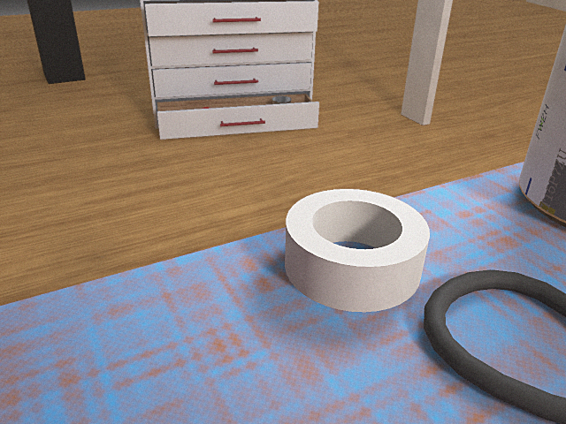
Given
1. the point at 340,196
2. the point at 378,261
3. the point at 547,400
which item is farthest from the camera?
the point at 340,196

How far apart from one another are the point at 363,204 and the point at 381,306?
1.68 inches

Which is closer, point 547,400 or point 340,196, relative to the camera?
point 547,400

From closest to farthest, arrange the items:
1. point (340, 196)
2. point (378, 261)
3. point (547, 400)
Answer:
point (547, 400) → point (378, 261) → point (340, 196)

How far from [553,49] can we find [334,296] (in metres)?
3.604

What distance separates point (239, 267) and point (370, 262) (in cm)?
5.2

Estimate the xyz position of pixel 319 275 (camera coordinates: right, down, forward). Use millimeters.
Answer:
(12, 21, 163)

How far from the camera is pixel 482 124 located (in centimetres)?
201.0

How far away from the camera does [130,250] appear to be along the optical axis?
1.228 metres

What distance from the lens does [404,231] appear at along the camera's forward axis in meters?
0.173

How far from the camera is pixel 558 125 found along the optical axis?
0.666 ft

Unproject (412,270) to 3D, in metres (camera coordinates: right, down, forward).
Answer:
(0.043, 0.019, 0.164)

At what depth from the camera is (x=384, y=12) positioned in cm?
418.5

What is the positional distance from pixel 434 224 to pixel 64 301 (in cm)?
14.8

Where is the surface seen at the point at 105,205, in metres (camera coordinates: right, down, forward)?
(-0.502, -0.019, 1.410)

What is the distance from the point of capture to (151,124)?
1.941 meters

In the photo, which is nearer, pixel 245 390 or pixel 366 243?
pixel 245 390

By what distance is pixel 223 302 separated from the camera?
0.168 meters

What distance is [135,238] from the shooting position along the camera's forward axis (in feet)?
4.181

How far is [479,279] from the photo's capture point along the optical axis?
0.172 metres

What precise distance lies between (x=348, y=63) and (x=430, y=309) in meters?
2.778

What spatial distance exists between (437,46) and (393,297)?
1.854 meters
